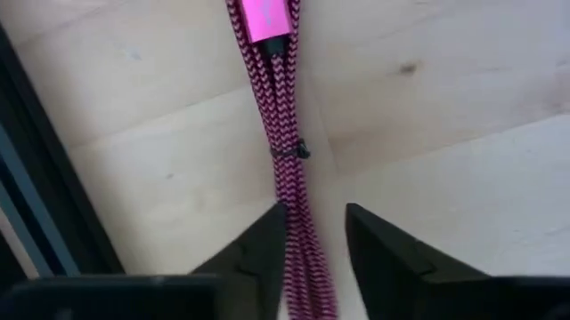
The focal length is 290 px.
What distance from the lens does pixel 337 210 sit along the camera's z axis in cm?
11.5

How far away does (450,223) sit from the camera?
11.1 centimetres

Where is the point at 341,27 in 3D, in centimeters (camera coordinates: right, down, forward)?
(1.8, -4.6, 9.7)

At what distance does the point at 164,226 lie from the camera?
126 millimetres

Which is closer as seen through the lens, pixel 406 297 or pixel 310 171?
pixel 406 297

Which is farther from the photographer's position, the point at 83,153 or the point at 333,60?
the point at 83,153

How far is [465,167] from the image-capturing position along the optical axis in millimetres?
104

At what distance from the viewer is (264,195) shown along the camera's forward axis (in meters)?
0.116

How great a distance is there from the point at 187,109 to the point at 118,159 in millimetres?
38

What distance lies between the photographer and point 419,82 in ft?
0.323

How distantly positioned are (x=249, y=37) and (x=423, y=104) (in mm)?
63

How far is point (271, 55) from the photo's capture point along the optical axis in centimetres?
9.2

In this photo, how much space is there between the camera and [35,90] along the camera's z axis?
115 millimetres

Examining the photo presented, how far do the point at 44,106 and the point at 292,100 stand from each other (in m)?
0.103

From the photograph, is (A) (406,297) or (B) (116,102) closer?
(A) (406,297)

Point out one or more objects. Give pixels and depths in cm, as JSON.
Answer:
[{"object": "tabletop", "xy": [463, 196], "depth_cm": 10.7}]

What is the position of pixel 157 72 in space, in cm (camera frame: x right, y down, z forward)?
(-4.9, -3.4, 10.8)

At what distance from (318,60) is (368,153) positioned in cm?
3.8
